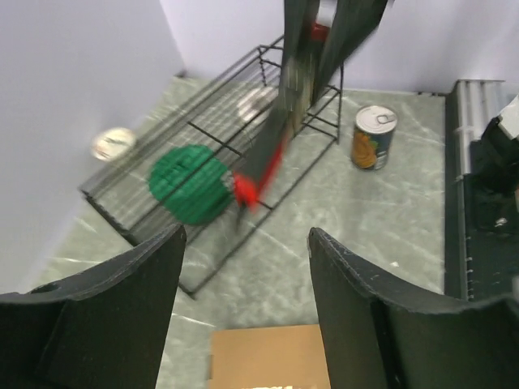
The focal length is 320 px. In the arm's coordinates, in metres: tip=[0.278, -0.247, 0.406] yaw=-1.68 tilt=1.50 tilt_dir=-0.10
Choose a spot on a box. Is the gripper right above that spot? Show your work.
Box: at (274, 356)
Where the gripper would land: (302, 355)
Gap right in the picture ≈ -0.037 m
Gap up in the picture ≈ -0.002 m
Picture right, in the arm's axes = (cos(yaw), sin(yaw)) = (cos(-1.68), sin(-1.68)) = (-0.109, -0.994)
Picture up, in the arm's axes = (-sin(yaw), cos(yaw)) = (0.994, -0.109)
Move = gap right · picture right + gap up · picture up = -0.037 · (-0.109, -0.994) + (-0.002) · (0.994, -0.109) = (0.002, 0.037) m
New position = tip + move = (0.278, -0.247) + (0.002, 0.037) = (0.280, -0.210) m
Distance to move = √(0.002² + 0.037²) = 0.037 m
Lined up (within 0.02 m)? 0.037 ≥ 0.02, so no
